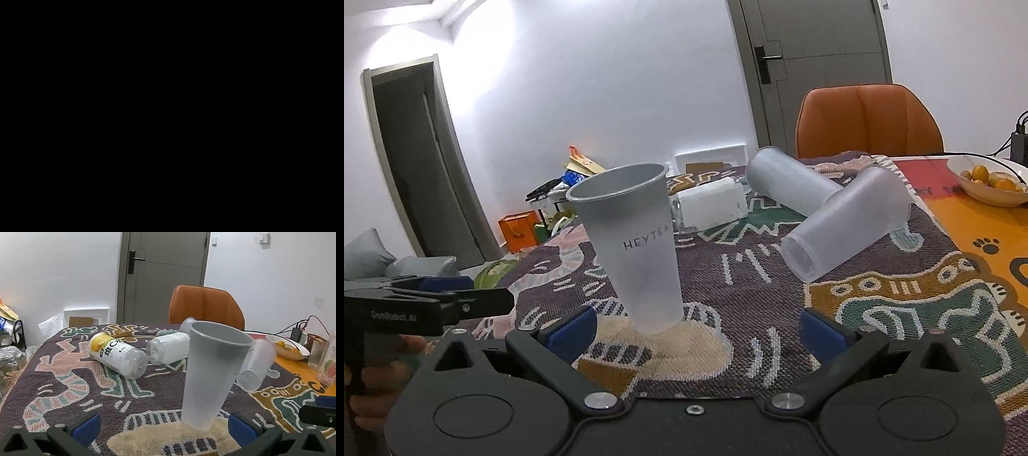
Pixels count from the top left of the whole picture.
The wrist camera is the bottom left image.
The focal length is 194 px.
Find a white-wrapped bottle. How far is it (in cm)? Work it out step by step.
Location: (168, 348)
Endpoints: (165, 334), (172, 363)
Size in the image = √((172 - 165)² + (363 - 334)²) = 30 px
True size ≈ 6.6 cm
Distance = focal length · true size / size in the image = 194 · 6.6 / 30 = 42.7 cm
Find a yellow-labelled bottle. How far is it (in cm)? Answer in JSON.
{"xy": [118, 356], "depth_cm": 36.1}
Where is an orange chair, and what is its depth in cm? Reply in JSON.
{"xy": [203, 306], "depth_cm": 103.0}
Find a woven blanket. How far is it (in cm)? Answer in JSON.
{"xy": [63, 381], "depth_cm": 34.6}
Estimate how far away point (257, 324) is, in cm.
124.0
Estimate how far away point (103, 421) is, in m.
0.272
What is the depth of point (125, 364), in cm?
36.0
